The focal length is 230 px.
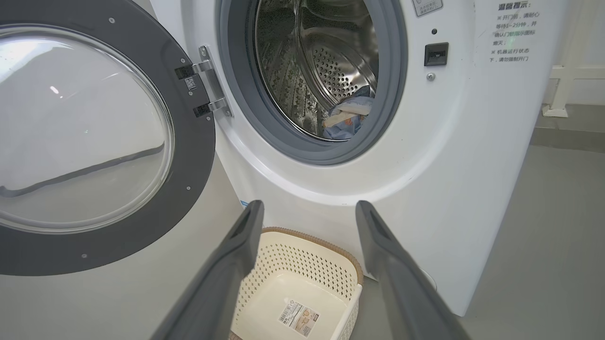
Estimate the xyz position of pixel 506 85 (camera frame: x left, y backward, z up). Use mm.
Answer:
(-183, -199, 74)

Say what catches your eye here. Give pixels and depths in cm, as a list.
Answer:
- basket [302,265]: 53.6 cm

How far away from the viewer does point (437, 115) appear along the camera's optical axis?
0.260m

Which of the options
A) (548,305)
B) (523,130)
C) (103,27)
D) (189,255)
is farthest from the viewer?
(189,255)

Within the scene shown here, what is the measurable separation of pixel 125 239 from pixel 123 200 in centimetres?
7.3

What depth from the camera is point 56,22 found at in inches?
11.30

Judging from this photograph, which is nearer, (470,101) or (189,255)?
(470,101)

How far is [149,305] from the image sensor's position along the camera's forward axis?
561 millimetres

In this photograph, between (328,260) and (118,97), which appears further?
(328,260)

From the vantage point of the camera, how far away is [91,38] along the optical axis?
313mm

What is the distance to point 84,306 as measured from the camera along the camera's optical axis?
1.942 feet

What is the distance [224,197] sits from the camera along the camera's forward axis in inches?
35.43

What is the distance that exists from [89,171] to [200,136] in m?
0.180

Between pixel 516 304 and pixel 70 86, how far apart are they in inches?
31.49

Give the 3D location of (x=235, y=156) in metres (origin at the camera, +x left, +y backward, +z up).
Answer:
(0.151, -0.539, 0.028)

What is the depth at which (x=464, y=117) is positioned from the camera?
233 mm

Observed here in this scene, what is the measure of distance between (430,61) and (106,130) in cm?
45.1

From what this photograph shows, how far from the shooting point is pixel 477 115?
0.225 m
